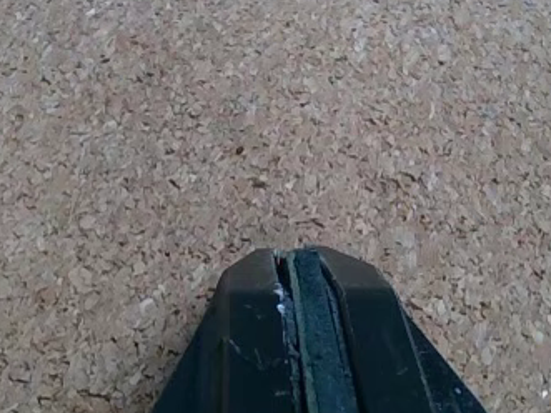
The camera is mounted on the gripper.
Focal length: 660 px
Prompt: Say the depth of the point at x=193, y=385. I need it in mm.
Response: ~73 mm

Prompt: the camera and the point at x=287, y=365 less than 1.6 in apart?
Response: no

